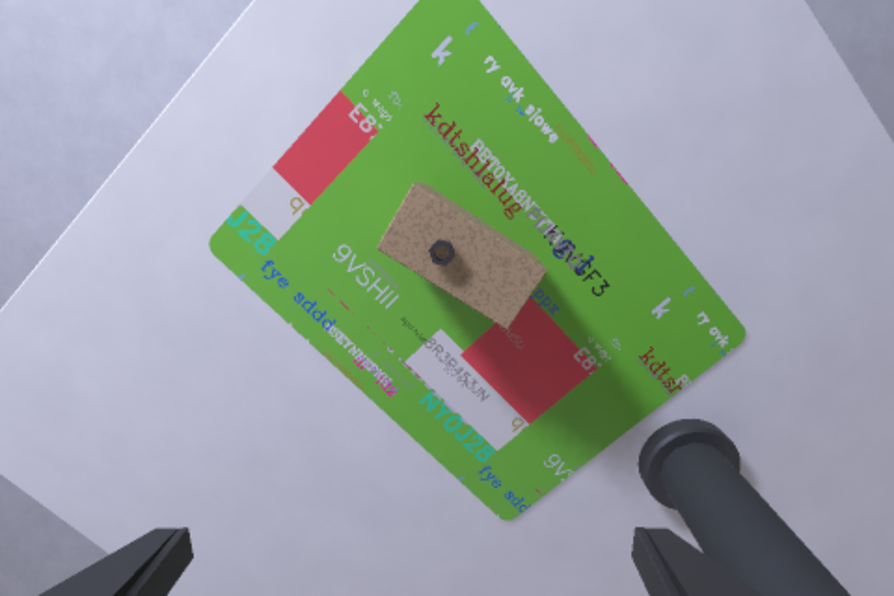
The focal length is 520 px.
How far would my fingertips travel in a straight line to get to the box near column 474, row 259? approx. 27.4 cm
How far do I shift left or right to line up with point column 539, row 524? 9.2 cm to the right
How far sideways must you move the gripper to be aligned with point column 338, row 192? 9.0 cm to the left
Work out how far the gripper fingertips are from the nut near column 433, row 252. approx. 26.6 cm
